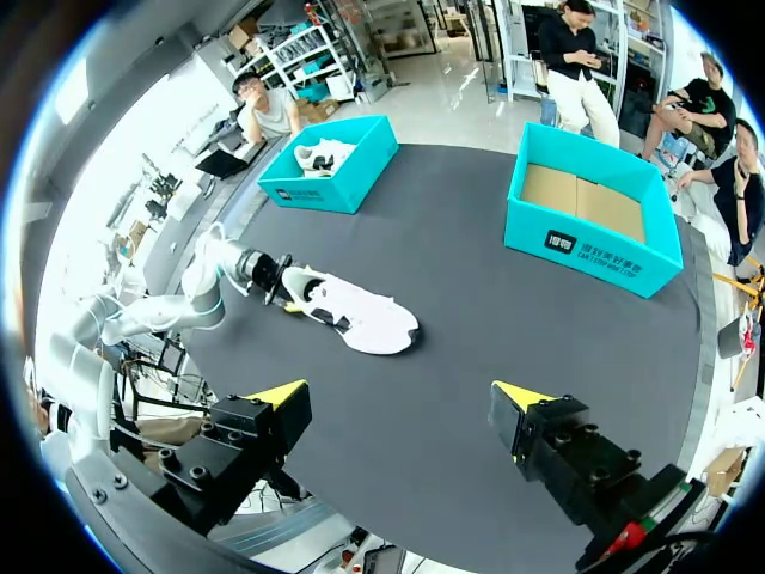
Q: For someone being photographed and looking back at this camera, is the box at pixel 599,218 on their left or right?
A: Left
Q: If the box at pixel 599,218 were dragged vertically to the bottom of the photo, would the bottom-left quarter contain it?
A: No
